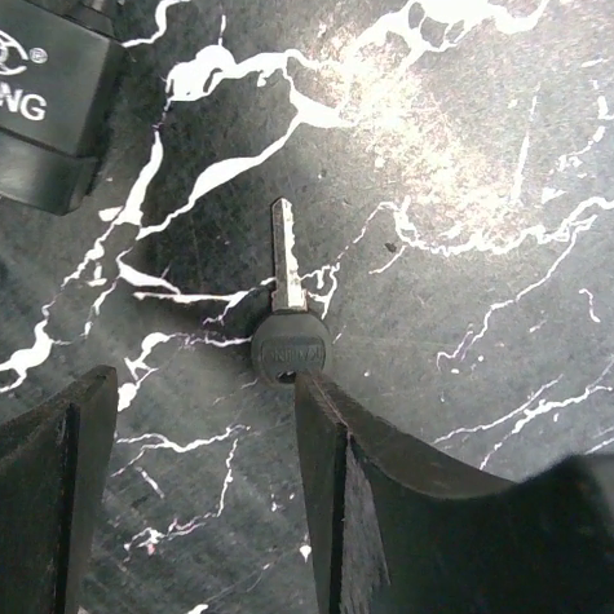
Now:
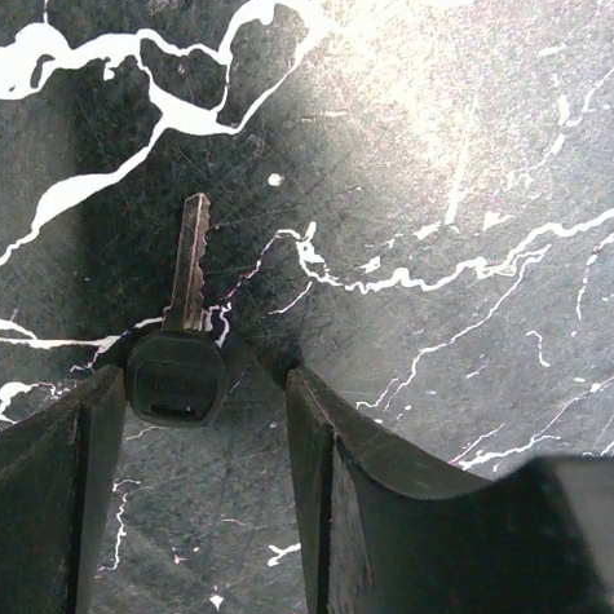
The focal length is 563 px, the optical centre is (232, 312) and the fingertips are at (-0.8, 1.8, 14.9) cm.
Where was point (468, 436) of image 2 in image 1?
[532, 386]
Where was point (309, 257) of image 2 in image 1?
[404, 225]
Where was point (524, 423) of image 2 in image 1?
[579, 374]
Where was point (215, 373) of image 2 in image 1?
[316, 335]
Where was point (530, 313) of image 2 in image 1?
[581, 273]
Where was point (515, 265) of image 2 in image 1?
[568, 232]
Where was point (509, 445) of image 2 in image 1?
[567, 395]
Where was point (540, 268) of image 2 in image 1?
[589, 235]
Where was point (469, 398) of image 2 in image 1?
[532, 350]
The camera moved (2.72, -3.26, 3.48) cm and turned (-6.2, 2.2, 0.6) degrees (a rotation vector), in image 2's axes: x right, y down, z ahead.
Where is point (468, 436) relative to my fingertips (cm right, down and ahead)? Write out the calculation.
Same point in image 1: (532, 386)
Lens distortion: small
Corrected for the turn = (532, 386) rotated by (6.2, -2.2, -0.6) degrees = (503, 321)
Parallax in y = 321 - 436 = -115 px
Pixels from centre = 321 - 312 = 9 px
Depth = (focal length * move down - pixels from centre * move ahead) / parallax = (563 * (-3.26) - 9 * 3.48) / (-115) = (-1835.38 - 31.32) / (-115) = -1866.7 / (-115) = 16.2 cm
Right of the camera = (x - centre x) * depth / focal length = (468 - 232) * 16.2 / 563 = 6.8 cm
Down from the camera = (y - centre y) * depth / focal length = (436 - 312) * 16.2 / 563 = 3.6 cm
Offset = (right, down, depth) - fingertips = (6.8, 3.6, 16.2) - (-0.8, 1.8, 14.9) = (7.6, 1.8, 1.3) cm
If I closed now, would that point be between the fingertips? no
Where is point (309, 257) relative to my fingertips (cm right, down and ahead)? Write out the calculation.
Same point in image 1: (404, 225)
Lens distortion: small
Corrected for the turn = (404, 225) rotated by (6.2, -2.2, -0.6) degrees = (383, 161)
Parallax in y = 161 - 257 = -96 px
Pixels from centre = 161 - 312 = -151 px
Depth = (focal length * move down - pixels from centre * move ahead) / parallax = (563 * (-3.26) - (-151) * 3.48) / (-96) = (-1835.38 - (-525.48)) / (-96) = -1309.9 / (-96) = 13.6 cm
Right of the camera = (x - centre x) * depth / focal length = (309 - 232) * 13.6 / 563 = 1.9 cm
Down from the camera = (y - centre y) * depth / focal length = (257 - 312) * 13.6 / 563 = -1.3 cm
Offset = (right, down, depth) - fingertips = (1.9, -1.3, 13.6) - (-0.8, 1.8, 14.9) = (2.7, -3.1, -1.3) cm
If I closed now, would that point be between the fingertips? no
